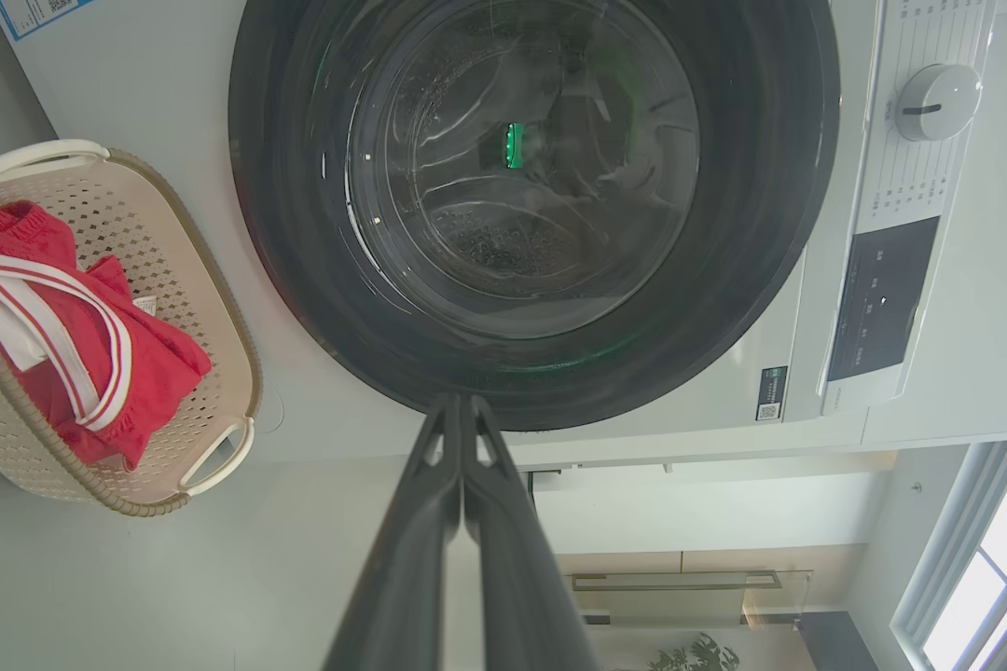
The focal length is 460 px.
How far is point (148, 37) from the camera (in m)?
0.38
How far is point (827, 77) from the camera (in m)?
0.30
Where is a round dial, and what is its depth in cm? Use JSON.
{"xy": [936, 89], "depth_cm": 33.4}
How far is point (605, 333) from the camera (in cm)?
44.5
